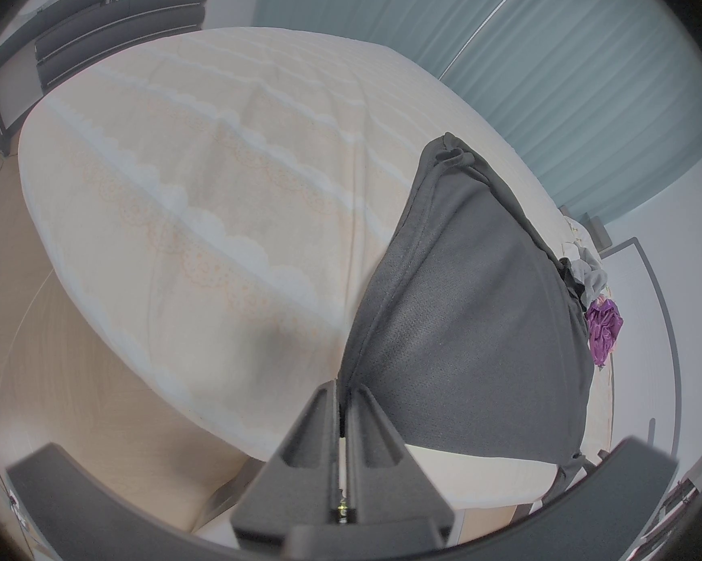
What's the distance to the spot at (216, 120) from the camera position?
About 11.7 cm from the camera.
Could you check which is nearer to the camera, the spot at (459, 254) or the spot at (407, 137)?
The spot at (459, 254), by the look of it.
How much farther from the camera is the spot at (482, 367) than the spot at (370, 405)?
The spot at (482, 367) sits 8.1 cm further back.
